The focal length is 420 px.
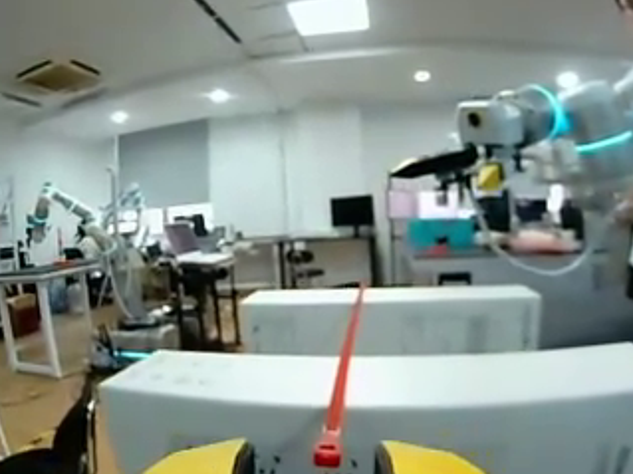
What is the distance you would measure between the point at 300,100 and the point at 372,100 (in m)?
0.91

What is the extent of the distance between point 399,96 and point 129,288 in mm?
4017

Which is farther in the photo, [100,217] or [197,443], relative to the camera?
[100,217]

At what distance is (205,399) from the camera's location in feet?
0.54

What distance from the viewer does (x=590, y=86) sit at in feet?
1.75

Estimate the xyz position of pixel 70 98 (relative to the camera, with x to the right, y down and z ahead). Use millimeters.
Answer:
(-2778, -1619, 4008)

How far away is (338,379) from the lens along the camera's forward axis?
0.17 metres

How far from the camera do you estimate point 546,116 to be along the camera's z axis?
0.58 meters

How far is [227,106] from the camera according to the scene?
5.11m

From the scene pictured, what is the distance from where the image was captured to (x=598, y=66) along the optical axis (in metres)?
3.59

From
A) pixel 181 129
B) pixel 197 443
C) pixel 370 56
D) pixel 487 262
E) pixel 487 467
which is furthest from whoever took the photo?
pixel 181 129

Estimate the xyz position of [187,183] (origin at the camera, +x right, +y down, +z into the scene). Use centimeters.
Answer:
(-180.7, -76.6, 569.9)

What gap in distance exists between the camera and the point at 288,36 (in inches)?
137.42

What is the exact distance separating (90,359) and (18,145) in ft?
10.89

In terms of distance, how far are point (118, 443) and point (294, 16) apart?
11.197 ft

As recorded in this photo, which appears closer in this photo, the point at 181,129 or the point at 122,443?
the point at 122,443

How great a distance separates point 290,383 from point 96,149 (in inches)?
253.46

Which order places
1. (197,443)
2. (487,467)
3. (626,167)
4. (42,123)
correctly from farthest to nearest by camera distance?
(42,123), (626,167), (197,443), (487,467)

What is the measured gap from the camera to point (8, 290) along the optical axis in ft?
12.37

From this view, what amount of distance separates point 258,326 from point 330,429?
0.876 ft

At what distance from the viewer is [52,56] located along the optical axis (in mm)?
2931

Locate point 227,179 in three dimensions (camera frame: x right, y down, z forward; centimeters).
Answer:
(-121.0, -78.9, 560.5)
